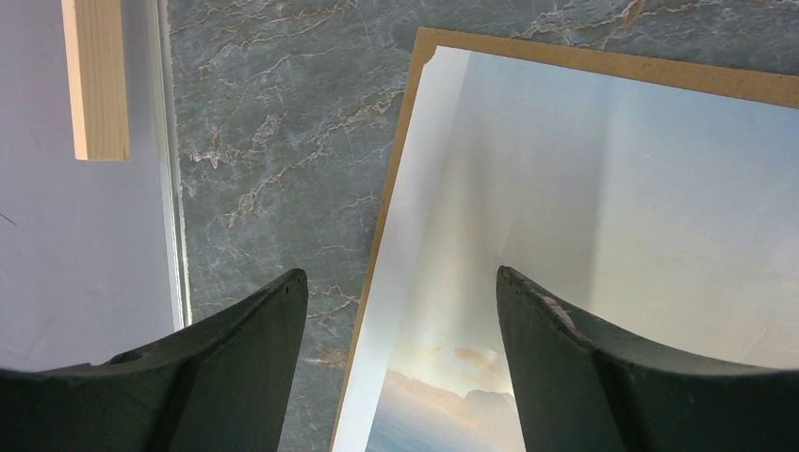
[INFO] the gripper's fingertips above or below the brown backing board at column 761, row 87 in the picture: below
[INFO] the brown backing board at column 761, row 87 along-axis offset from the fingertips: 24 mm
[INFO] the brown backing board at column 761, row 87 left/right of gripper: right
